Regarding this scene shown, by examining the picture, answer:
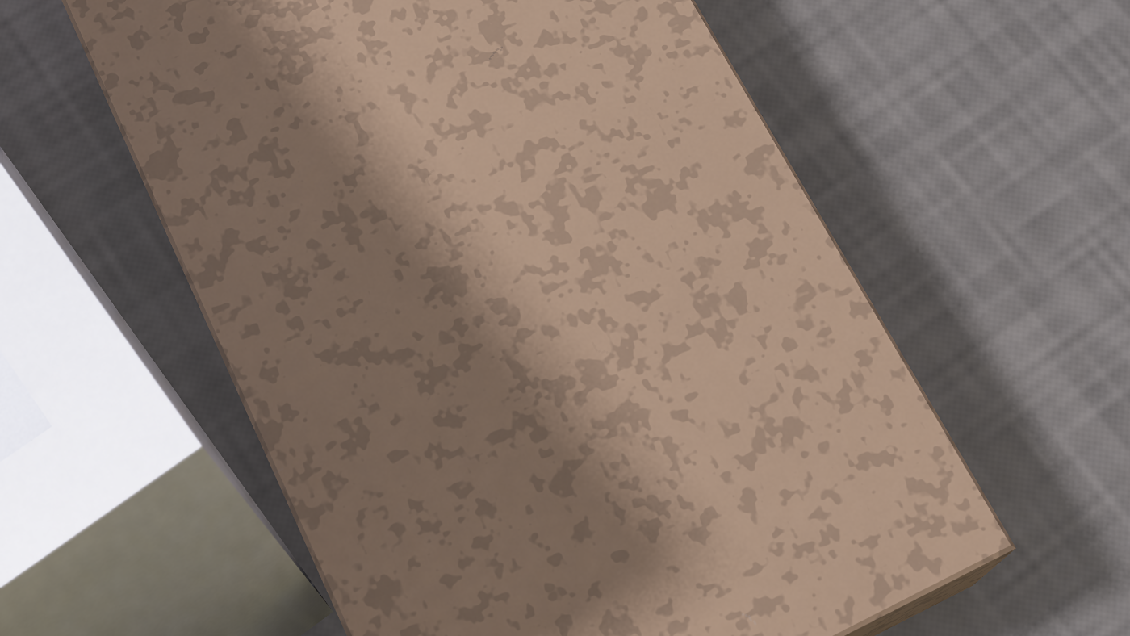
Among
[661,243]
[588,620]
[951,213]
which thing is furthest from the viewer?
[951,213]

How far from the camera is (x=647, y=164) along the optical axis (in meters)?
0.32

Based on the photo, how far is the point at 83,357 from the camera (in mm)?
217

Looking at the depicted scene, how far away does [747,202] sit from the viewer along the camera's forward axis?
314 mm

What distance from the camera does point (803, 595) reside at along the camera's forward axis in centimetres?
29.0

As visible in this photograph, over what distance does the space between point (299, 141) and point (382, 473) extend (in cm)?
6.5

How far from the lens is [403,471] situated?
0.30 meters

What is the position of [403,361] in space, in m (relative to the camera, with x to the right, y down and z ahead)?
(-0.028, 0.008, 0.304)

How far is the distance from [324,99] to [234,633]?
9.9 centimetres

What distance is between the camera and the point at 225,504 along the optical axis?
9.31 inches

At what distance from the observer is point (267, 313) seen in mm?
308

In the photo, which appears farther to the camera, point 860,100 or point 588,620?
point 860,100

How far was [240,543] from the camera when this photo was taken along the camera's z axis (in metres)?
0.26

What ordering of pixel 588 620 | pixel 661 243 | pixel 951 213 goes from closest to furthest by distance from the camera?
pixel 588 620, pixel 661 243, pixel 951 213

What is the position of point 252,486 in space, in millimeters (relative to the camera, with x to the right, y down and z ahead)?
(-60, 33, 334)

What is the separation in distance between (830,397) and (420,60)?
3.89 inches

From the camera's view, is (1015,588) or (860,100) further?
(860,100)

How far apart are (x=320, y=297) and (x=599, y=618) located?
76 millimetres

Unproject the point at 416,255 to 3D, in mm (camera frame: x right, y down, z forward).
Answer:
(-27, -11, 311)

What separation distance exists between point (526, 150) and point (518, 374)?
0.141 feet

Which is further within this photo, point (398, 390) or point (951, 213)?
point (951, 213)

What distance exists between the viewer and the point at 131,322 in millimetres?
346

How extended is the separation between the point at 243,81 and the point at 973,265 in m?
0.15
